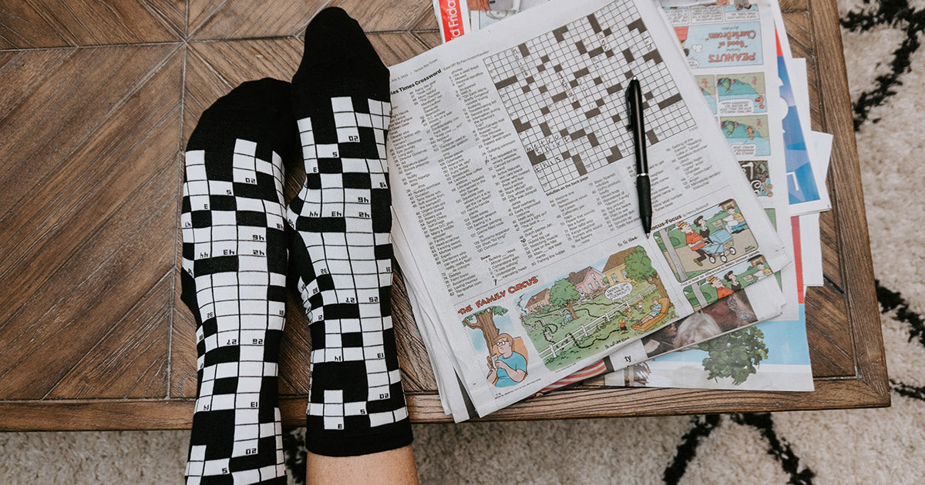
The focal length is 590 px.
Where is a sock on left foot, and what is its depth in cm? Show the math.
Position in the image: (346, 241)
Edge pixels: (334, 8), (357, 452)
Span in the image = sqrt((357 - 334)**2 + (452 - 8)**2) = 445 px
Real span ~ 39.2 cm
Depth = focal length * real span / span in the image = 590 * 39.2 / 445 = 52.0 cm
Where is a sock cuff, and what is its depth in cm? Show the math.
Position in the image: (358, 439)
Edge pixels: (305, 443), (412, 436)
Span in the image = sqrt((412 - 305)**2 + (443 - 436)**2) = 107 px
Real span ~ 8.9 cm
Depth = focal length * real span / span in the image = 590 * 8.9 / 107 = 49.1 cm
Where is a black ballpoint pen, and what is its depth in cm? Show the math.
Position in the image: (639, 153)
Edge pixels: (634, 78), (647, 236)
Span in the image = sqrt((647 - 634)**2 + (236 - 78)**2) = 159 px
Real span ~ 13.7 cm
Depth = focal length * real span / span in the image = 590 * 13.7 / 159 = 50.8 cm
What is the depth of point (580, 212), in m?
0.51
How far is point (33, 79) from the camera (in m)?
0.54
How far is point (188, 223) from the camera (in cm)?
52.1
